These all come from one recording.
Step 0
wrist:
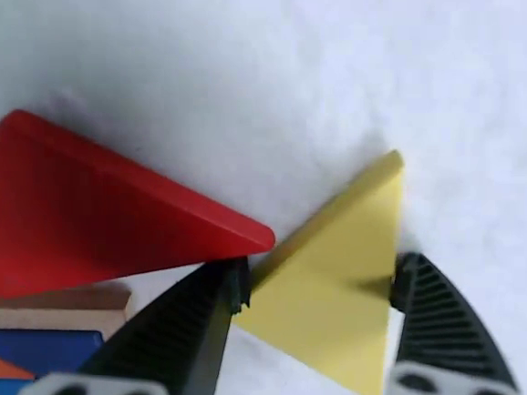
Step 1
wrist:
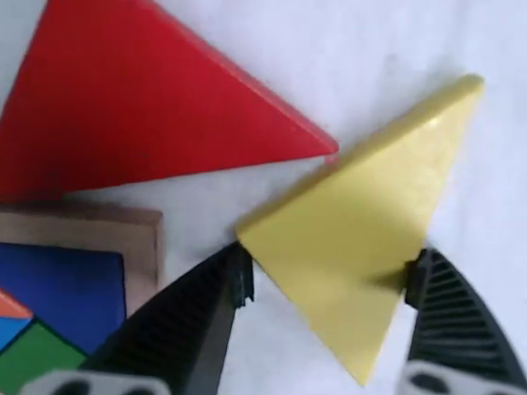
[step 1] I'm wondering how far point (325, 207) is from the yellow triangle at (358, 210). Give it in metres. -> around 0.009 m
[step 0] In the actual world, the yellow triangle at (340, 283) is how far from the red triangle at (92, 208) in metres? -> around 0.067 m
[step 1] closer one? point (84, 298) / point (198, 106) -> point (198, 106)
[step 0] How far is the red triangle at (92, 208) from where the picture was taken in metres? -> around 0.100 m
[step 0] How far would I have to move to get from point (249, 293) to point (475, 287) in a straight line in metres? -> around 0.066 m
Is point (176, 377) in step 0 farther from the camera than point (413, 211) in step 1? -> no
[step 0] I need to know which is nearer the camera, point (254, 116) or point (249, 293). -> point (254, 116)
